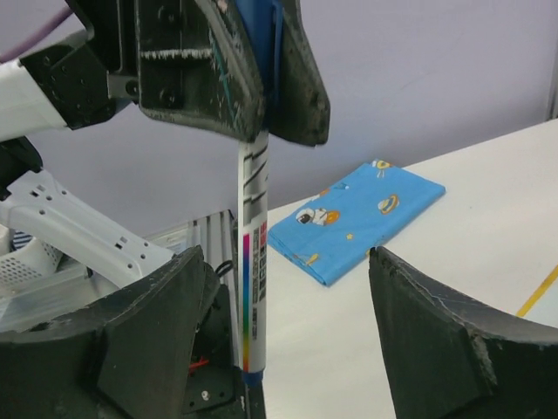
> Depth ordering question: the surface at x=370, y=47 in front of the surface at x=231, y=112 relative to the camera?
No.
> What depth would a depth sensor at the camera report for the surface at x=119, y=243? Answer in a sentence.
From where the picture was taken, the surface at x=119, y=243 is about 44 cm away.
> camera distance: the surface at x=117, y=92 less than the surface at x=248, y=160?
No.
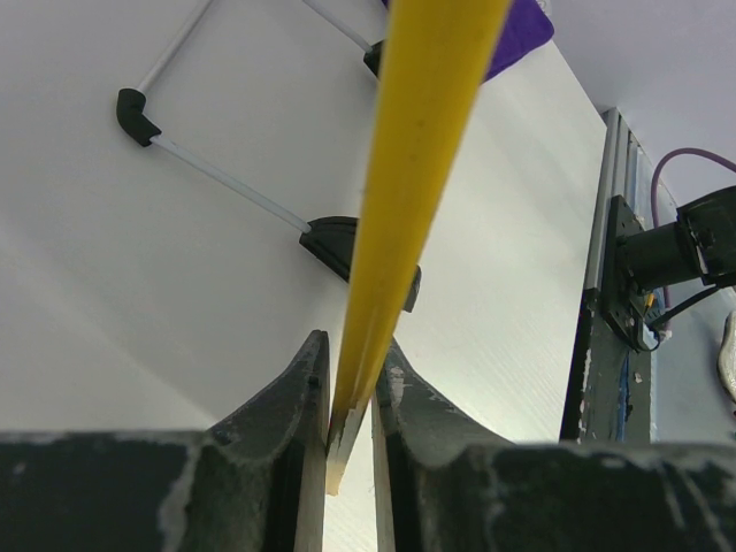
> Depth ordering question: the surface at x=305, y=392 in front of the surface at x=500, y=305 relative to the camera?
Yes.
> What depth would a depth sensor at the camera report for the surface at x=504, y=262? Answer in a sentence.
From where the picture was taken, the surface at x=504, y=262 is about 40 cm away.
> camera distance: the surface at x=476, y=259 less than the surface at x=60, y=312?
No.
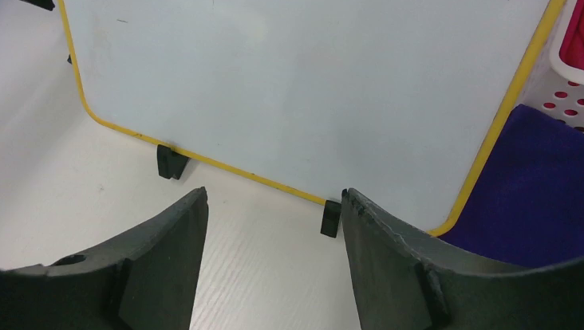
> Depth ordering question: the surface at x=29, y=163 in front of the surface at x=356, y=65 relative to the camera?
No.
> What depth would a depth sensor at the camera report for the surface at x=23, y=183? Answer in a sentence.
From where the picture was taken, the surface at x=23, y=183 is about 34 cm away.
> camera distance: the surface at x=92, y=104 less than the surface at x=362, y=312?
No.
